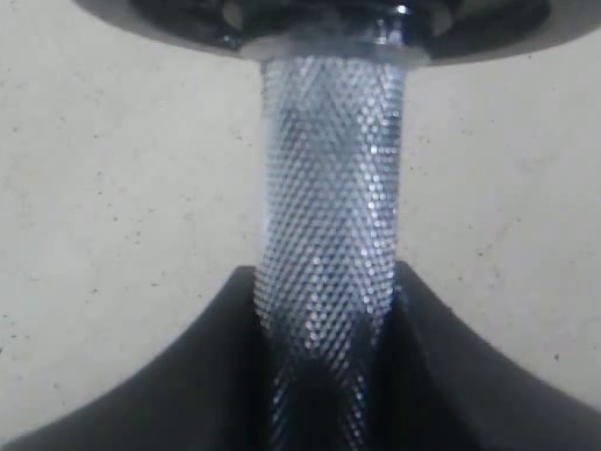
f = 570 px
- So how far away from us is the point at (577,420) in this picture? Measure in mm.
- approximately 65 millimeters
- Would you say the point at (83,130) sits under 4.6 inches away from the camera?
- nope
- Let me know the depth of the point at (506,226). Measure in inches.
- approximately 6.7 inches
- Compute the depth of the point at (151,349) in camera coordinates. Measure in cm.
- approximately 17.6 centimeters
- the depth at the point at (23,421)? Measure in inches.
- approximately 6.9 inches
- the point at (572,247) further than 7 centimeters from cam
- yep
